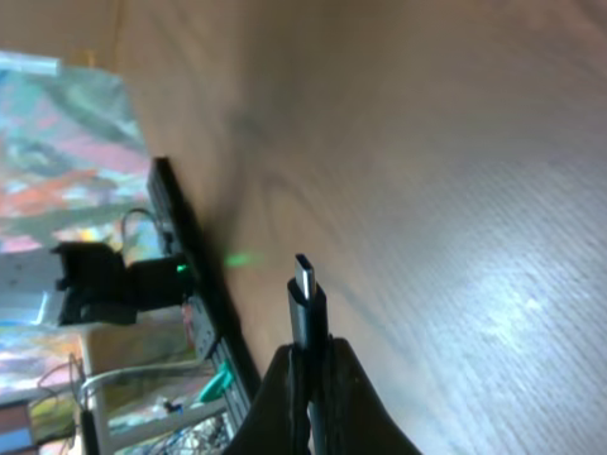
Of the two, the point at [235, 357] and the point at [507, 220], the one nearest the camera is the point at [507, 220].
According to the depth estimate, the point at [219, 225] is 18.9 in from the camera.
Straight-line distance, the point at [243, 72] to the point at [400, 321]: 11.1 in.
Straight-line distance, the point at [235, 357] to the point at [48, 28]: 27.6 in.
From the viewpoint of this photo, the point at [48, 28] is 29.0 in away.
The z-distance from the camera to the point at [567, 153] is 7.1 in.
